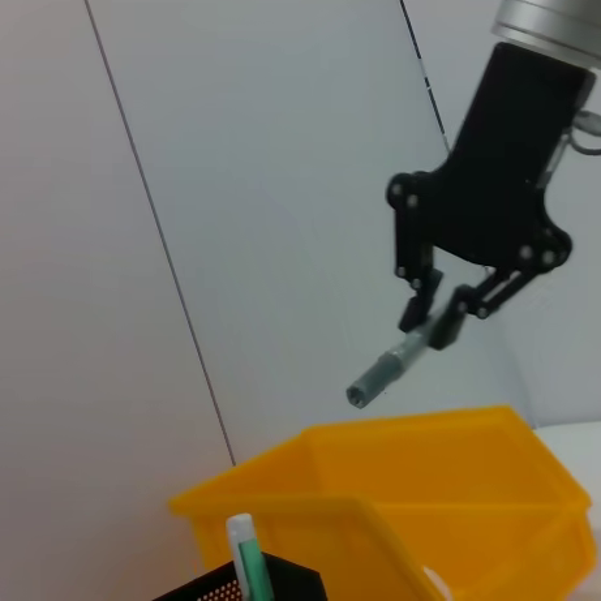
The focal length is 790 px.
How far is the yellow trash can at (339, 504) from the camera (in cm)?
48.8
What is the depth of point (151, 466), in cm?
58.8
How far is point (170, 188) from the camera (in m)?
0.650
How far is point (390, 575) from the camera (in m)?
0.396
